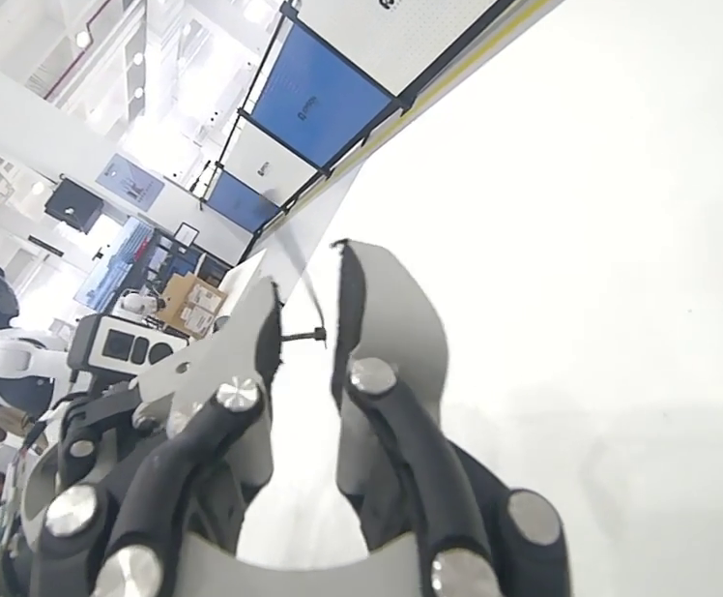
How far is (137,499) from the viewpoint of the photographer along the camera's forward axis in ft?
0.218

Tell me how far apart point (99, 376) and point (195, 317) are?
60.04 inches

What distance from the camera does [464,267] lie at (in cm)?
31.3

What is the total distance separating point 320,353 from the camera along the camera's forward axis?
1.451 feet

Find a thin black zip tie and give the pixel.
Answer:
(303, 337)

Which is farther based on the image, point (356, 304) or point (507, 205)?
point (507, 205)

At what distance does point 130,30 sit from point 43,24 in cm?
97.7

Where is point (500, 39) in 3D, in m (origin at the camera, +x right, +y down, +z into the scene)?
(0.672, -1.276, 2.177)

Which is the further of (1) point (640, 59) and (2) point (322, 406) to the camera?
(2) point (322, 406)

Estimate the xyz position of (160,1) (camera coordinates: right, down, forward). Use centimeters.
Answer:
(-240.7, -360.3, 485.5)

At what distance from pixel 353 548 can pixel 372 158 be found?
0.577 meters

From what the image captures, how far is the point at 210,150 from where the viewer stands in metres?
5.513

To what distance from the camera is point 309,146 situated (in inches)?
147.15

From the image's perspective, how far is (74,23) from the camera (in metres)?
4.445

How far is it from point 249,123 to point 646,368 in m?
4.114

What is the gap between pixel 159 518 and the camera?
0.211ft

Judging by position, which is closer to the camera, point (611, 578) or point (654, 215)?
point (611, 578)

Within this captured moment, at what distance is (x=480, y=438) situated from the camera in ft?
0.718
